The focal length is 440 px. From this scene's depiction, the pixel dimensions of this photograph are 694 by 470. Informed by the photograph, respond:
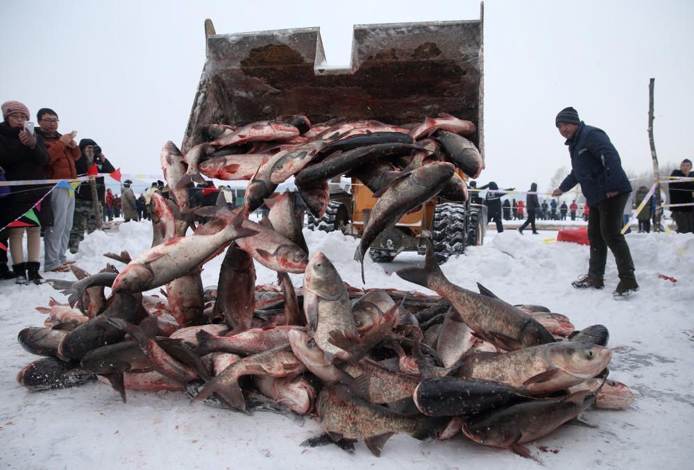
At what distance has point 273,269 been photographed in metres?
2.94

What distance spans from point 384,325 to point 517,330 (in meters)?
0.77

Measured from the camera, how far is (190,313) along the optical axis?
10.8 ft

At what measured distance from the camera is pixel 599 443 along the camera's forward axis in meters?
2.27

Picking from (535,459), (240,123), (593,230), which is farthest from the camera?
(593,230)

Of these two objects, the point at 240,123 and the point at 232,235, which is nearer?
the point at 232,235

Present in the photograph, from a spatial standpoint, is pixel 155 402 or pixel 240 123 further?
pixel 240 123

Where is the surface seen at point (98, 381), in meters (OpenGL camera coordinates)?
(-1.69, -1.00, -3.00)

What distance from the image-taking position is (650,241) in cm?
799

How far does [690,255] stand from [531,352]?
718 centimetres

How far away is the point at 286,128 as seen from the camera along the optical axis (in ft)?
10.9

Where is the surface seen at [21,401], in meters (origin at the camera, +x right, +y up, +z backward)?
(-2.00, -1.02, -2.71)

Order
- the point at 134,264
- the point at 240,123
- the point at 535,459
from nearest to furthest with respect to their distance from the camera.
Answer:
the point at 535,459 → the point at 134,264 → the point at 240,123

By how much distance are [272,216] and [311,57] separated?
164cm

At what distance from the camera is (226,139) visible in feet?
11.4

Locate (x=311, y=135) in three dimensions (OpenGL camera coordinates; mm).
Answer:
(-272, 771, -3416)

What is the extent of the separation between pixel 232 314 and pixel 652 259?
7.60 meters

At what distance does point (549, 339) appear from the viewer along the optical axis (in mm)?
2518

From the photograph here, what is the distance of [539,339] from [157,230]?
2.73 meters

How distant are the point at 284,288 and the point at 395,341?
0.95 metres

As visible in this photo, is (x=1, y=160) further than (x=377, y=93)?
Yes

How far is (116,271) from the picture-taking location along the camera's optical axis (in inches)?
127

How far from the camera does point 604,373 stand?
2465 mm
